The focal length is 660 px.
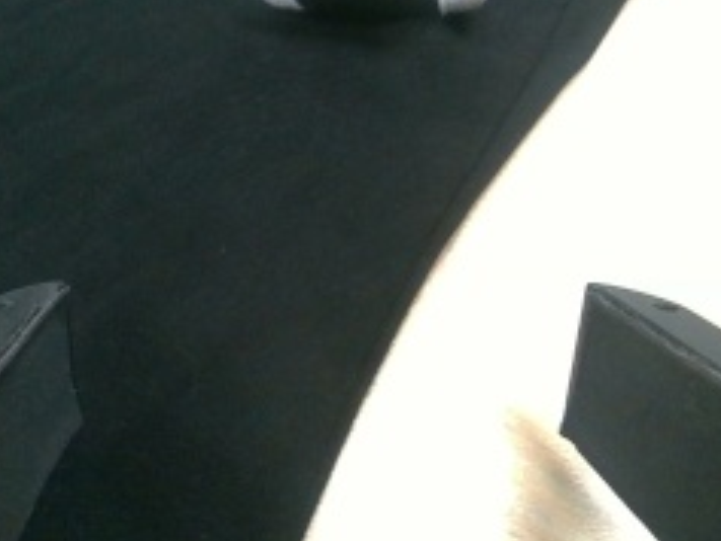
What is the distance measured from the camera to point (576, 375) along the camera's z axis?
9.7 centimetres

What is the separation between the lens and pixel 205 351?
0.121 meters

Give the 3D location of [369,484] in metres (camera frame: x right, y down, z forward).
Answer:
(0.001, 0.037, 0.115)

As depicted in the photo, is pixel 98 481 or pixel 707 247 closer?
pixel 98 481

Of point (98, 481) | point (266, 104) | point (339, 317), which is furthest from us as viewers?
point (266, 104)

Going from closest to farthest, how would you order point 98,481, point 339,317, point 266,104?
point 98,481 → point 339,317 → point 266,104

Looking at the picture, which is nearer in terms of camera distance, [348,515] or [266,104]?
[348,515]

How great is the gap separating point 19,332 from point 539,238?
4.16 inches

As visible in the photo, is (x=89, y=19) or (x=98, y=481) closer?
(x=98, y=481)

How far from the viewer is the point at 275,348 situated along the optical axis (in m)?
0.123

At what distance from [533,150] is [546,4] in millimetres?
48

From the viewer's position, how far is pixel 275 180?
14.3 cm

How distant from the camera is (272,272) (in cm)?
13.2

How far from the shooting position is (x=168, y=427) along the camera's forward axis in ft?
0.371

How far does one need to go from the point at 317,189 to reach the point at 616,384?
75 millimetres

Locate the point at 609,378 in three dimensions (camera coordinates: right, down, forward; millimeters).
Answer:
(31, 14, 90)

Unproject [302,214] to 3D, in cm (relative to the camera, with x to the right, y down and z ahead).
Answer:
(-1.3, -1.2, 14.0)

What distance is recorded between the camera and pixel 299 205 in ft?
0.462

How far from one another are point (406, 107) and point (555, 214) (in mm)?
41

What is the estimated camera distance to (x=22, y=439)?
72 mm

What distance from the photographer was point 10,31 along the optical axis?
6.28 inches

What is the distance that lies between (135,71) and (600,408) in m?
0.126

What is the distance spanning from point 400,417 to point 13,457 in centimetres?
6.9
